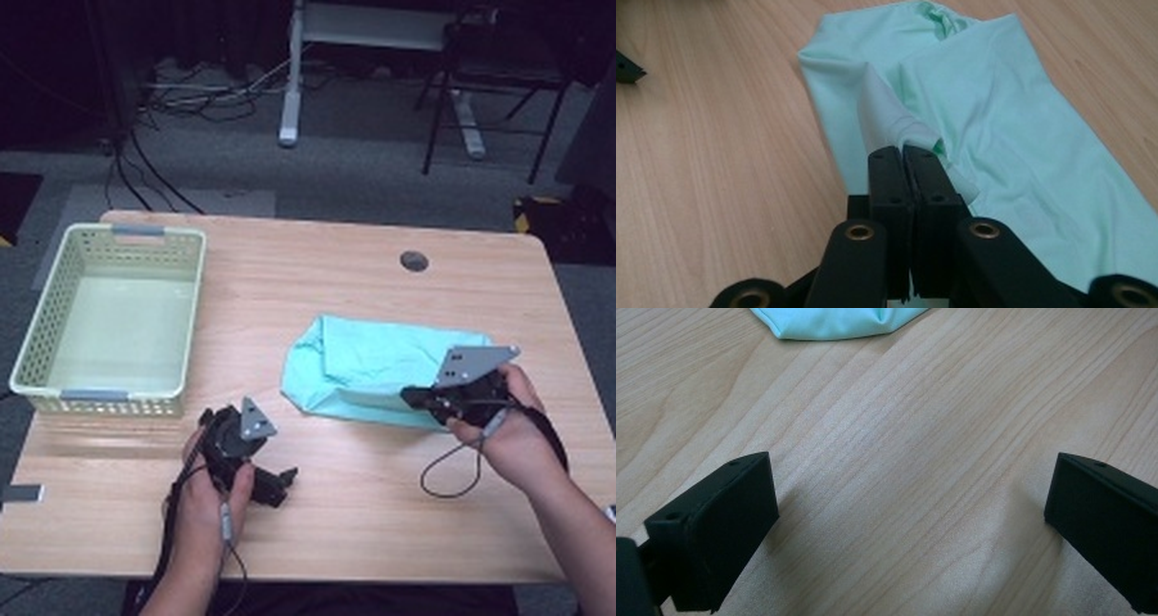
From the camera's point of view, which is nearer: the spot at (1108, 42) or the spot at (1092, 196)?
A) the spot at (1108, 42) B) the spot at (1092, 196)
B
In this photo, does the spot at (968, 223) lie less than 3cm from the point the shot was taken from?
A) No B) Yes
A
How much distance separates the camera from the spot at (1015, 91)?
A) 24.7cm B) 16.7cm
A
Which is at less depth: the spot at (665, 170) or the spot at (739, 40)?
A) the spot at (665, 170) B) the spot at (739, 40)
A
